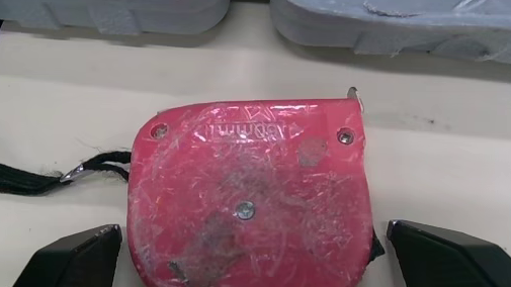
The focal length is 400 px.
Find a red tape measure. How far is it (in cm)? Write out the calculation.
Location: (251, 226)
Opposite edges: (126, 222), (371, 213)
Apparent size = √((371 − 126)² + (222 − 213)²) = 245 px
Actual size ≈ 5.4 cm
Distance from the camera = focal length × actual size ÷ apparent size = 400 × 5.4 ÷ 245 = 8.8 cm
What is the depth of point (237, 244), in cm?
8.4
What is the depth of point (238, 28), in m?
0.120
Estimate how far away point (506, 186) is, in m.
0.100
